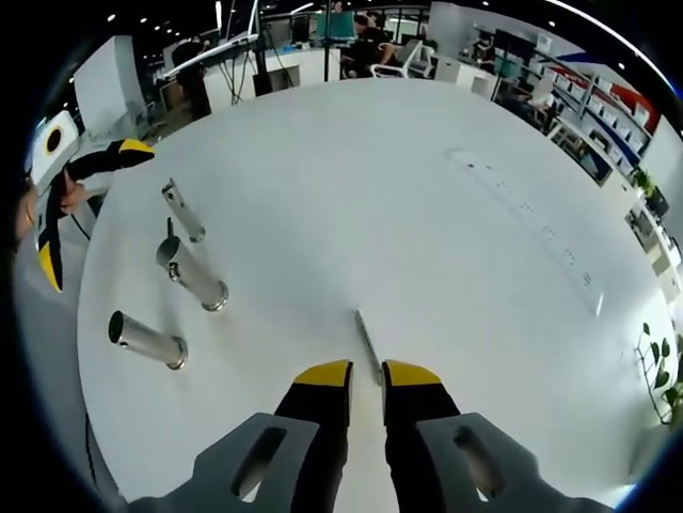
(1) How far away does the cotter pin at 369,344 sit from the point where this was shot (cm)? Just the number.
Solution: 13.7
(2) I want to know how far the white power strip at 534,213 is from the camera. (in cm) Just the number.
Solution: 22.6
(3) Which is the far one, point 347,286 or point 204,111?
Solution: point 204,111
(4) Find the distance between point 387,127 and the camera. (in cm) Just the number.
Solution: 30.6
